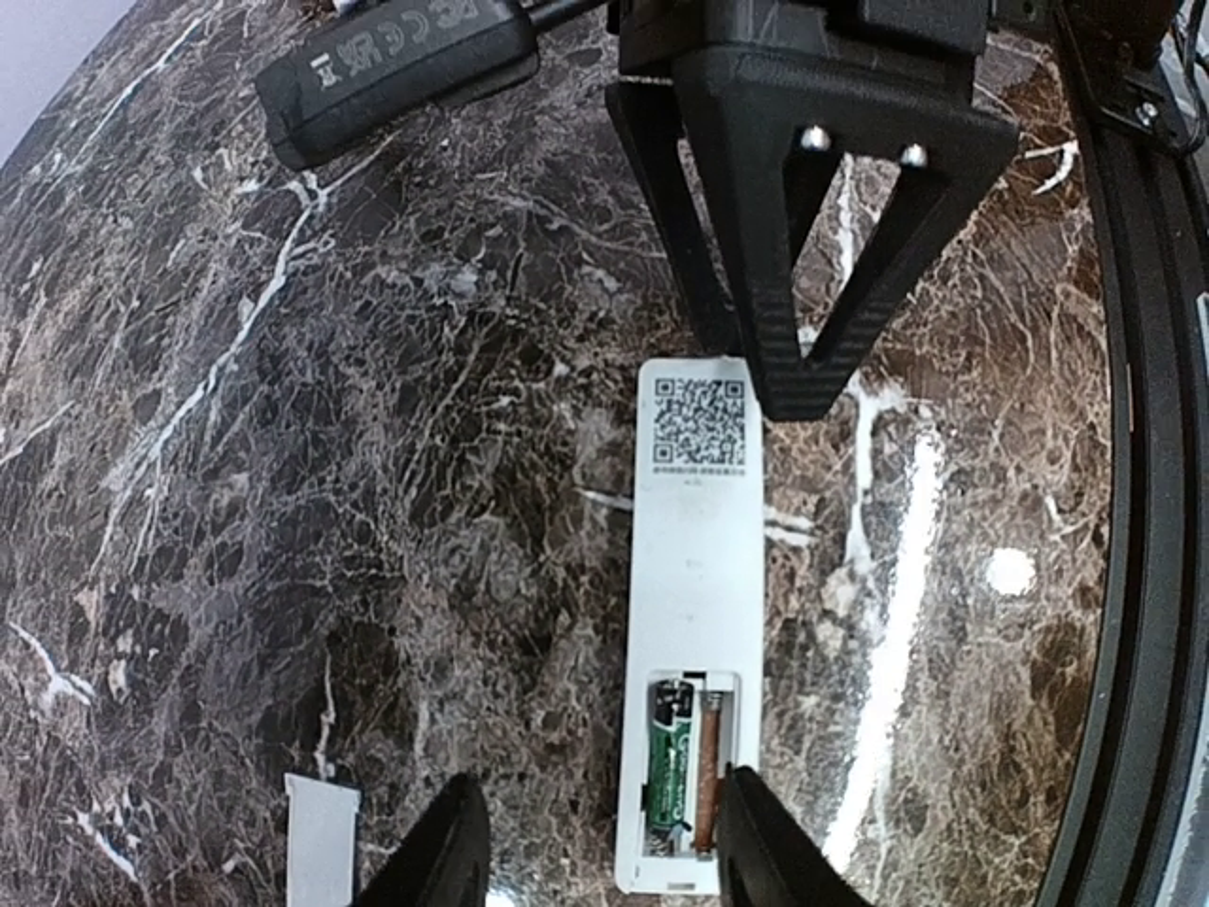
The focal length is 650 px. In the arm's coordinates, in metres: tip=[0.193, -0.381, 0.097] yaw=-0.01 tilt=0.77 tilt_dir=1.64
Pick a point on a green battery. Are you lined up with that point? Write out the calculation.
Green battery: at (673, 694)
Spot straight below the gripper: (622, 755)
Gap right in the picture ≈ 0.013 m
Gap up in the picture ≈ 0.016 m
Picture right, in the arm's axes = (cos(yaw), sin(yaw)) = (cos(-0.01), sin(-0.01)) = (1.000, -0.010)
Picture up, in the arm's axes = (-sin(yaw), cos(yaw)) = (0.010, 1.000)
Move = gap right × picture right + gap up × picture up = 0.013 × (1.000, -0.010) + 0.016 × (0.010, 1.000) = (0.013, 0.016) m
Target = tip + move = (0.193, -0.381) + (0.013, 0.016) = (0.206, -0.365) m
Length of the move = √(0.013² + 0.016²) = 0.021 m
Lined up (within 0.02 m)? 0.021 ≥ 0.02, so no
